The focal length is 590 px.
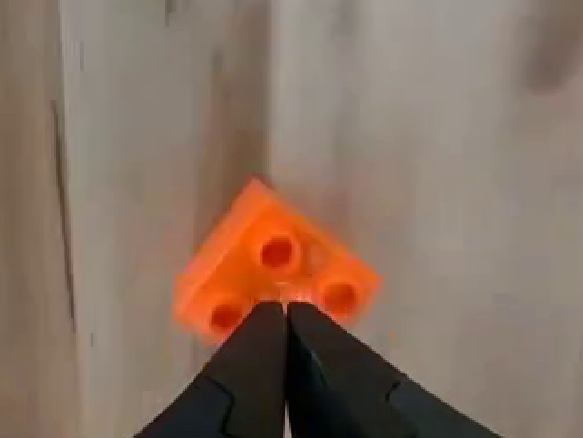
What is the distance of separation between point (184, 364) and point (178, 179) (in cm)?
4.6

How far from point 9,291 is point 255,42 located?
3.03 inches

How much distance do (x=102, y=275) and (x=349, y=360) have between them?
2.81 inches

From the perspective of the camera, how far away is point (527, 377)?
0.528 ft

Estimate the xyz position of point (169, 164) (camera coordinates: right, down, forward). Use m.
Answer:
(-0.027, -0.012, 0.127)

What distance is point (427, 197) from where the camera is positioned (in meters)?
0.141

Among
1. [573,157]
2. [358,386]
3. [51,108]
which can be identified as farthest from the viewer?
[573,157]

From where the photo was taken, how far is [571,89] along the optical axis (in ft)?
0.463

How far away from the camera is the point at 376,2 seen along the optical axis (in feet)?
0.415

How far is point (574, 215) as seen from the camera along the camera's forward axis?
150 mm

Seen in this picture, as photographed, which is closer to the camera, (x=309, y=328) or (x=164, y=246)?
(x=309, y=328)

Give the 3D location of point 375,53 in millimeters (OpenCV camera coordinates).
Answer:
(18, -36, 130)

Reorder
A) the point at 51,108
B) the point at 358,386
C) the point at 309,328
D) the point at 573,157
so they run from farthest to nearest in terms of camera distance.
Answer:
1. the point at 573,157
2. the point at 51,108
3. the point at 309,328
4. the point at 358,386

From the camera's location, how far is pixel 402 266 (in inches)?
5.69

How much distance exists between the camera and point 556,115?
0.142m

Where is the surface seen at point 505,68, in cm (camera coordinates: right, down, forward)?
(4.7, -3.4, 13.6)

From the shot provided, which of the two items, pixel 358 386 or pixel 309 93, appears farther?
pixel 309 93

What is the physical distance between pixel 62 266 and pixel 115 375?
30mm

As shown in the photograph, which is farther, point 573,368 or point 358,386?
point 573,368

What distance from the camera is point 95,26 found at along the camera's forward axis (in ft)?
0.381

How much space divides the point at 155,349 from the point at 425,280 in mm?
68

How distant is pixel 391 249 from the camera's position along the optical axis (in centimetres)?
14.3

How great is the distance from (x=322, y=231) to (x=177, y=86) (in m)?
0.043
